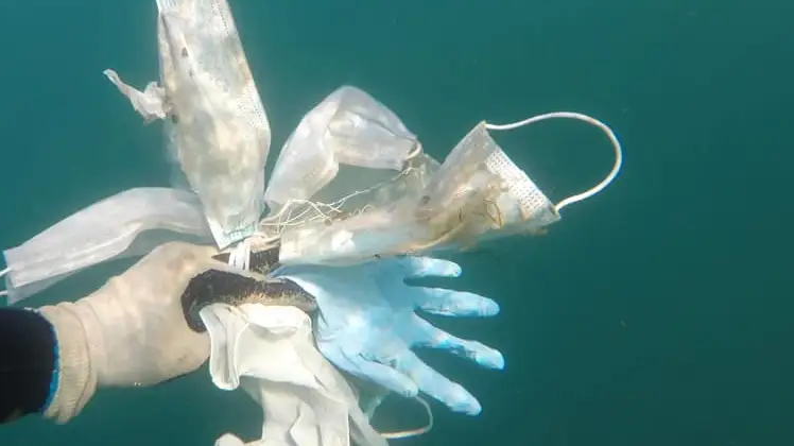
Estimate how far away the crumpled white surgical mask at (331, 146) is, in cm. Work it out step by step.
Endpoints: (265, 194), (418, 141)
Physical size ≈ 11.0 cm
Size in pixels = √((418 - 265)² + (194 - 141)²) = 162 px
Focal length ≈ 840 px
Distance = focal length · physical size / size in pixels = 840 · 11.0 / 162 = 57.0 cm
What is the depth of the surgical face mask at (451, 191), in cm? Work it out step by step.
Endpoints: (279, 236), (623, 161)
Physical size ≈ 20.7 cm
Size in pixels = √((623 - 279)² + (236 - 161)²) = 352 px
Distance = focal length · physical size / size in pixels = 840 · 20.7 / 352 = 49.4 cm
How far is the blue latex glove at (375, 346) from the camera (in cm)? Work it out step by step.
Endpoints: (273, 273), (480, 411)
Physical size ≈ 16.5 cm
Size in pixels = √((480 - 273)² + (411 - 273)²) = 249 px
Distance = focal length · physical size / size in pixels = 840 · 16.5 / 249 = 55.7 cm
